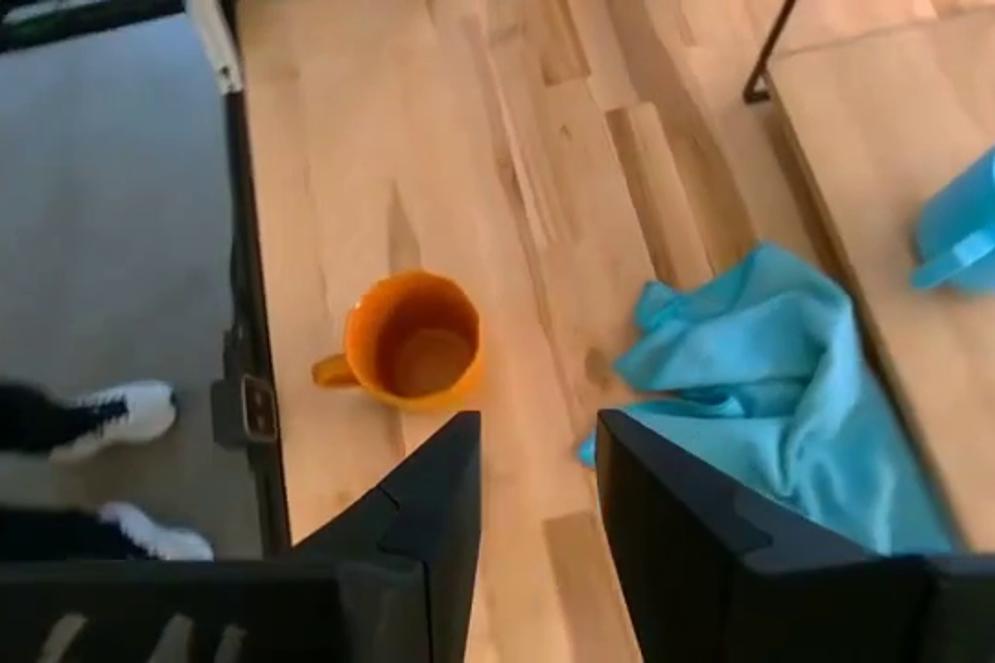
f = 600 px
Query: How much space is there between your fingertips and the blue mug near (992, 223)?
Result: 38.9 cm
